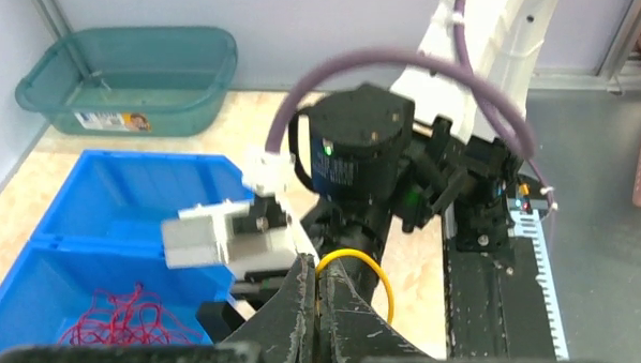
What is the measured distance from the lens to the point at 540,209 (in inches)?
25.56

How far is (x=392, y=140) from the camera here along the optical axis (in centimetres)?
26.4

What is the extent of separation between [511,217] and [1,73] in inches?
33.63

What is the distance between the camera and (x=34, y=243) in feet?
1.75

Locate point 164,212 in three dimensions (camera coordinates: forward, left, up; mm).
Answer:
(696, 236, -47)

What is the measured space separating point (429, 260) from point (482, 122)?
0.647 ft

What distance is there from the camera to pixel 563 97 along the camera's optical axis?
2.658 ft

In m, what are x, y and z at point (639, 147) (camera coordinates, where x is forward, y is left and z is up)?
(0.721, -0.497, 0.053)

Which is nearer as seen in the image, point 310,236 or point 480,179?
point 310,236

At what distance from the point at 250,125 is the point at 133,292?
0.36 meters

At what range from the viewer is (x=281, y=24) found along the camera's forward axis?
86.2 centimetres

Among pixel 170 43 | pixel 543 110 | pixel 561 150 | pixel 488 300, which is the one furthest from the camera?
pixel 170 43

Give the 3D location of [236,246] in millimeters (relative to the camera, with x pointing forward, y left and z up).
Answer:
(217, 40, -31)

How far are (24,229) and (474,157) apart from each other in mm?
664

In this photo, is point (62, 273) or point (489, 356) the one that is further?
point (62, 273)

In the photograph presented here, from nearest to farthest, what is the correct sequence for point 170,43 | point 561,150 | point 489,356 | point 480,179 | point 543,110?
point 489,356
point 480,179
point 561,150
point 543,110
point 170,43

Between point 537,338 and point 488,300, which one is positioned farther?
point 488,300

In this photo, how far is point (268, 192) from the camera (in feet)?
0.71

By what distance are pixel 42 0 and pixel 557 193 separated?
37.17 inches

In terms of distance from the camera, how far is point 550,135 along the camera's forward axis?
75.3cm

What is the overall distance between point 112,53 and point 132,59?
4.4 centimetres

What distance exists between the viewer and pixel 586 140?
29.02 inches

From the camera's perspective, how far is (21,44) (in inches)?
32.74
